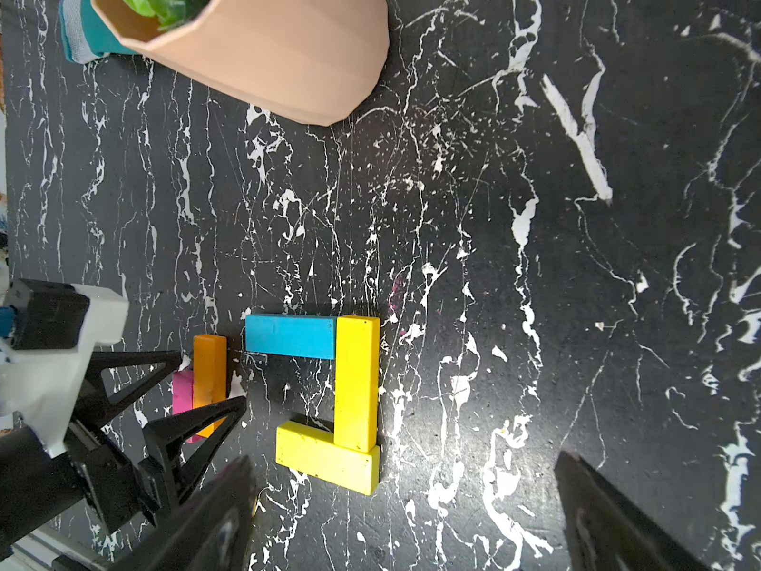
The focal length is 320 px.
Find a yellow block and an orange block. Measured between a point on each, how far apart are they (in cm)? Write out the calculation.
Yellow block: at (309, 453), depth ≈ 25.1 cm
Orange block: at (208, 343), depth ≈ 29.2 cm
Offset across the image ≈ 12.9 cm
Depth offset = 29.2 − 25.1 = 4.1 cm
Total distance = √(offset across the image² + depth offset²) = √(12.9² + 4.1²) = 13.5 cm
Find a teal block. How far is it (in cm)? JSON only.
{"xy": [294, 336], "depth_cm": 25.4}
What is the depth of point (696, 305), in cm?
17.0
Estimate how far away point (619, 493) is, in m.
0.08
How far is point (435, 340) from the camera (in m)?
0.23
